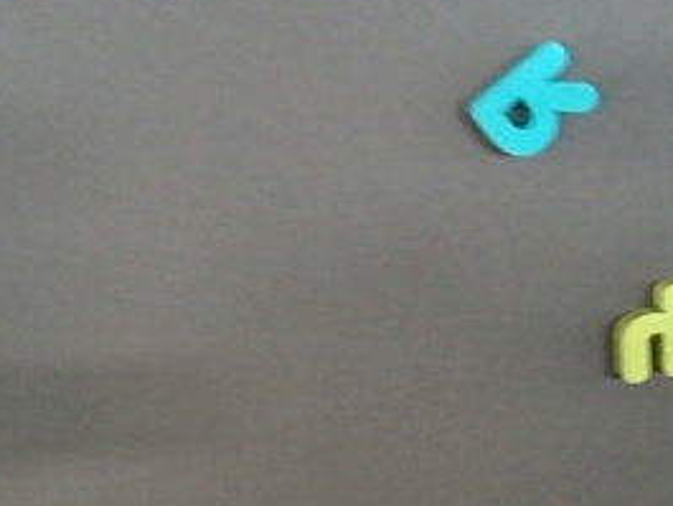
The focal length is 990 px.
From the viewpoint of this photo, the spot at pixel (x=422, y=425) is 34.6 cm away.
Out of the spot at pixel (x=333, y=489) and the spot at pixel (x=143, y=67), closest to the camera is the spot at pixel (x=143, y=67).
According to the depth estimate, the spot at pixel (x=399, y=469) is 35.0 cm from the camera.
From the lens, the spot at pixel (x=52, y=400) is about 33.0 cm away.
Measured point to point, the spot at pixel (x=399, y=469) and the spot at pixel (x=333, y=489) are 2.5 cm apart.
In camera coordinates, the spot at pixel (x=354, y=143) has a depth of 31.7 cm.
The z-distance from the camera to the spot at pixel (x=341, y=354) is 33.6 cm.
